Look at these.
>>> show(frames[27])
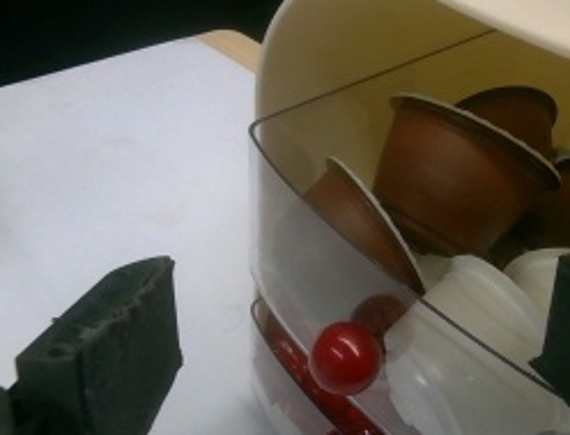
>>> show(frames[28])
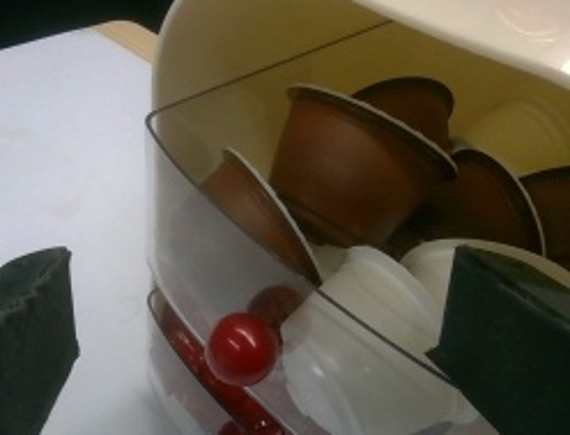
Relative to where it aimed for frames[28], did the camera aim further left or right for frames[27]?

Left.

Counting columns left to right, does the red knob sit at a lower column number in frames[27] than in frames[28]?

No.

